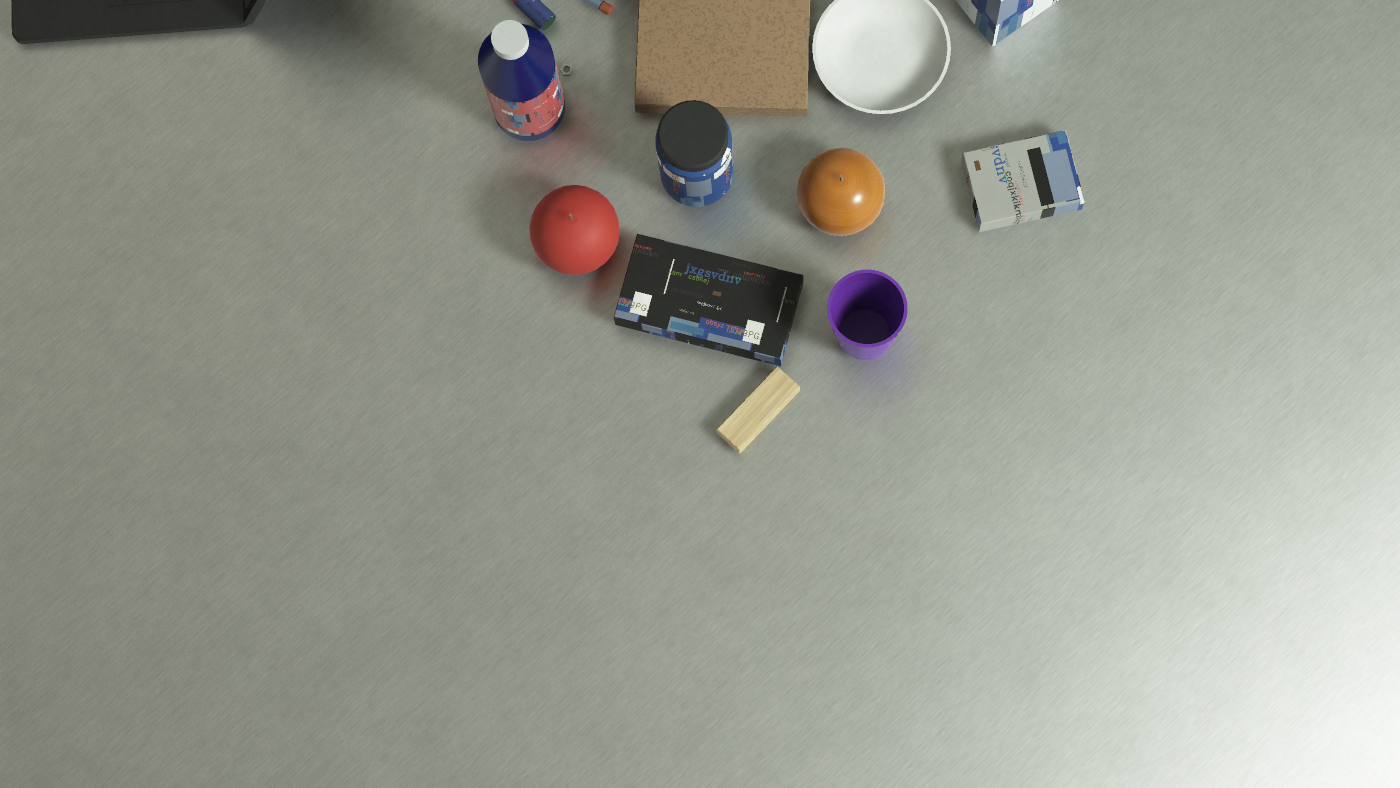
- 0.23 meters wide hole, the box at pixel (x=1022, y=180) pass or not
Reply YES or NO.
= YES
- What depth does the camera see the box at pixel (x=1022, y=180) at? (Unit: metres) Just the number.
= 2.52
